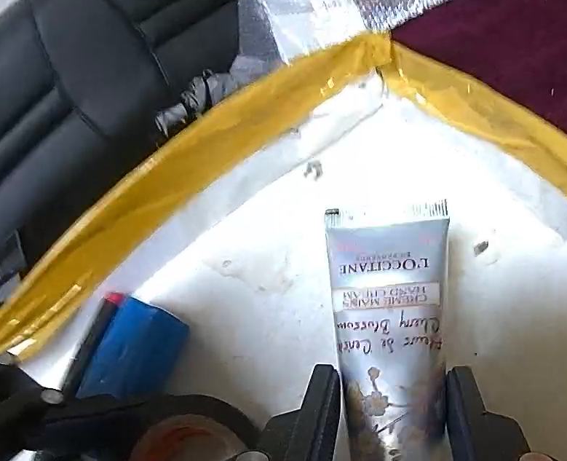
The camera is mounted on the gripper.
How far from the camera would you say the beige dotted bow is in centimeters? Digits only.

not in frame

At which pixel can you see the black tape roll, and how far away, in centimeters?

column 176, row 422, 14.2 cm

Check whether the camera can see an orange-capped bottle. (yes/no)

no

